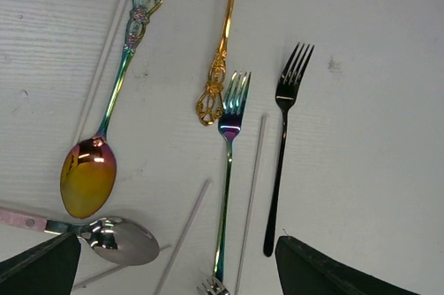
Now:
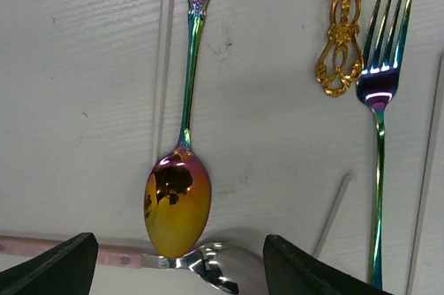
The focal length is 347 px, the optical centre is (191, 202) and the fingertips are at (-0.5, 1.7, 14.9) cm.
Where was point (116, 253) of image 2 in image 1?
[22, 215]
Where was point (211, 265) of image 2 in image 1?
[106, 233]
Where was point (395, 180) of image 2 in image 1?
[235, 190]
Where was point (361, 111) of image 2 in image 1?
[219, 138]
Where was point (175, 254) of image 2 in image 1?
[82, 213]
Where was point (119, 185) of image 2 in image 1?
[40, 156]
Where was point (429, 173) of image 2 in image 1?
[254, 188]
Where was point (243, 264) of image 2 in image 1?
[134, 236]
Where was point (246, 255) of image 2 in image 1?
[138, 229]
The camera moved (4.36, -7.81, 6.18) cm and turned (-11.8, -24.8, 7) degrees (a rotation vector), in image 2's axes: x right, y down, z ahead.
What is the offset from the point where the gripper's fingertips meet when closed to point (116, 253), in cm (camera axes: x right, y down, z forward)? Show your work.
Same point in image 1: (22, 215)
Lens distortion: small
With the camera's turn undone = (22, 215) rotated by (11.8, 24.8, -7) degrees = (182, 154)
Parallax in y = 154 - 253 = -99 px
Pixels from centre = 154 - 202 = -48 px
Depth = (focal length · move down - pixels from centre · move ahead) / parallax = (347 · (-7.81) - (-48) · 6.18) / (-99) = (-2710.07 - (-296.64)) / (-99) = -2413.43 / (-99) = 24.4 cm
Right of the camera = (x - centre x) · depth / focal length = (116 - 191) · 24.4 / 347 = -5.3 cm
Down from the camera = (y - centre y) · depth / focal length = (253 - 202) · 24.4 / 347 = 3.6 cm
Offset = (right, down, depth) - fingertips = (-5.3, 3.6, 24.4) - (-0.5, 1.7, 14.9) = (-4.8, 1.9, 9.5) cm
Between the fingers? no
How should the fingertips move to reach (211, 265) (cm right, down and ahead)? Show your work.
Same point in image 1: (106, 233)
Lens distortion: small
With the camera's turn undone = (106, 233) rotated by (11.8, 24.8, -7) degrees = (259, 161)
Parallax in y = 161 - 265 = -104 px
Pixels from centre = 161 - 202 = -41 px
Depth = (focal length · move down - pixels from centre · move ahead) / parallax = (347 · (-7.81) - (-41) · 6.18) / (-104) = (-2710.07 - (-253.38)) / (-104) = -2456.69 / (-104) = 23.6 cm
Right of the camera = (x - centre x) · depth / focal length = (211 - 191) · 23.6 / 347 = 1.4 cm
Down from the camera = (y - centre y) · depth / focal length = (265 - 202) · 23.6 / 347 = 4.3 cm
Offset = (right, down, depth) - fingertips = (1.4, 4.3, 23.6) - (-0.5, 1.7, 14.9) = (1.9, 2.6, 8.7) cm
Between the fingers? no
